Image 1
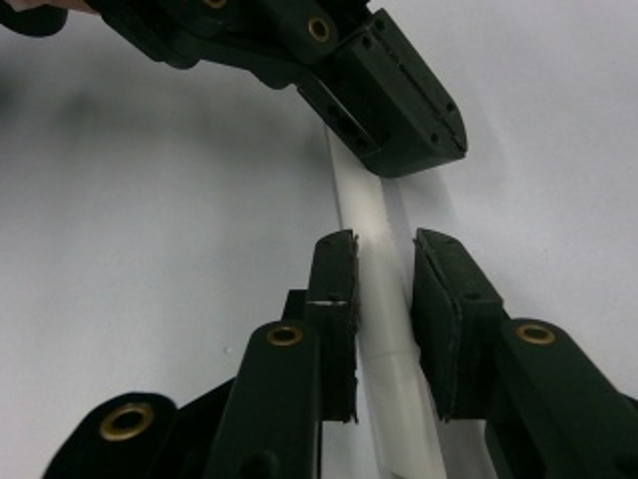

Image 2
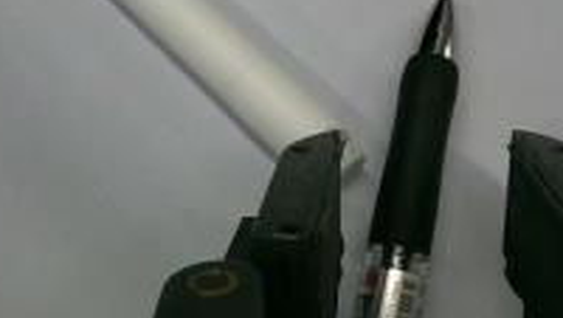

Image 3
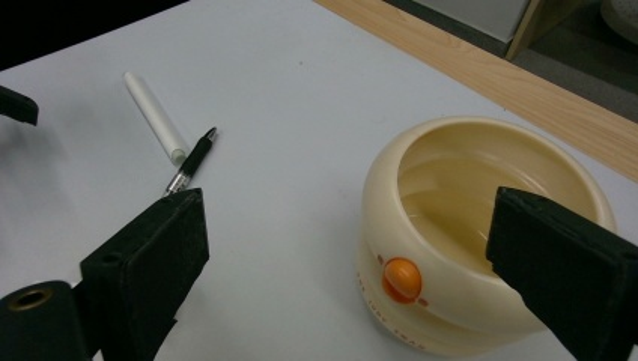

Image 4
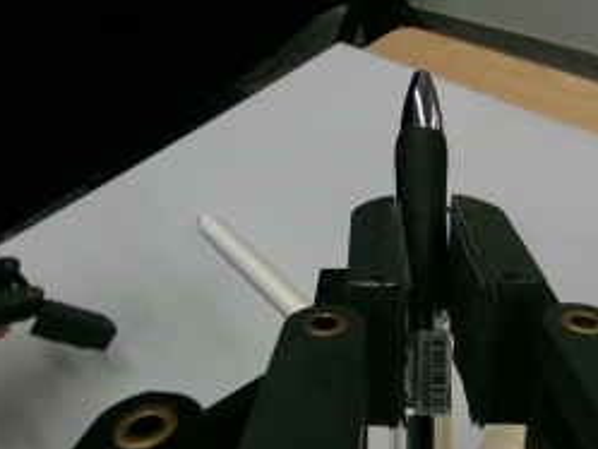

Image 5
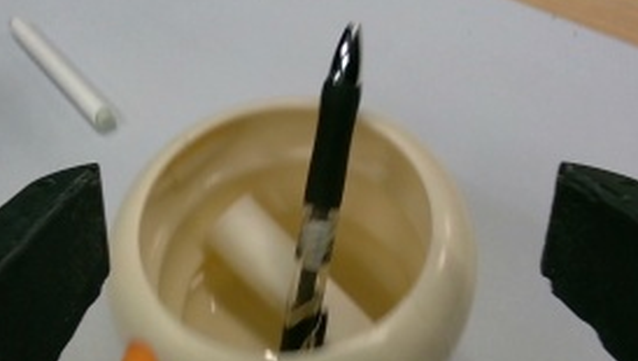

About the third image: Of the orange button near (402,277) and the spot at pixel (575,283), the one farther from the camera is the orange button near (402,277).
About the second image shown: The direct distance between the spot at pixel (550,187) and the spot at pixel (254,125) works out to 6.2 centimetres.
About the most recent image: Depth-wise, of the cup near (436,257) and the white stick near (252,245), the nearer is the cup.
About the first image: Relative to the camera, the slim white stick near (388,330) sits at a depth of 8.3 centimetres.
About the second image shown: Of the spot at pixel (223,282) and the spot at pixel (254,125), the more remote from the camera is the spot at pixel (254,125).
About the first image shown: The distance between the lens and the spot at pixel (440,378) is 7.2 centimetres.
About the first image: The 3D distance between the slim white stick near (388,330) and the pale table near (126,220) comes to 10.1 centimetres.
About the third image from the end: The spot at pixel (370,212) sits 13.9 centimetres from the camera.
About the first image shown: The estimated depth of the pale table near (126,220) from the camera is 14.6 centimetres.
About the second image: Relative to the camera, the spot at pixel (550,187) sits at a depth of 7.5 centimetres.
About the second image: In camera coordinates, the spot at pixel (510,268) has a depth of 10.7 centimetres.
